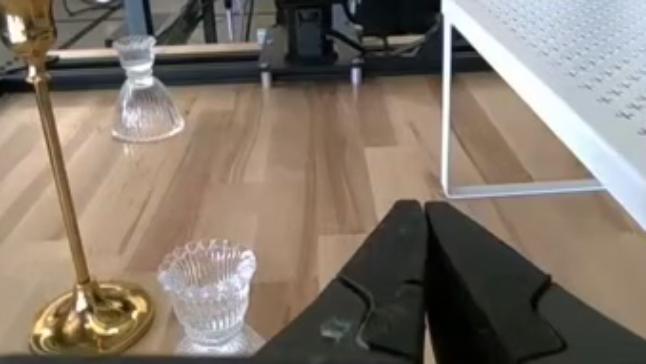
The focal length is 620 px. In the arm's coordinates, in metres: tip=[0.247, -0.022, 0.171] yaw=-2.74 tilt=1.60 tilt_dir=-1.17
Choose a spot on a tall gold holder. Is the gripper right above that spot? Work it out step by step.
Tall gold holder: at (94, 321)
Where the gripper would land: below the image
Gap right in the image ~ -0.166 m
Gap up in the image ~ 0.192 m
Image right, in the arm's axes = (cos(yaw), sin(yaw)) = (cos(-2.74), sin(-2.74)) = (-0.920, -0.391)
Image up, in the arm's axes = (-sin(yaw), cos(yaw)) = (0.391, -0.920)
Move = gap right * image right + gap up * image up = -0.166 * (-0.920, -0.391) + 0.192 * (0.391, -0.920) = (0.228, -0.112) m
New position = tip + move = (0.247, -0.022) + (0.228, -0.112) = (0.475, -0.134) m
Length of the move = sqrt(0.228**2 + (-0.112)**2) = 0.254 m
Lined up (within 0.02 m)? 0.254 >= 0.02, so no
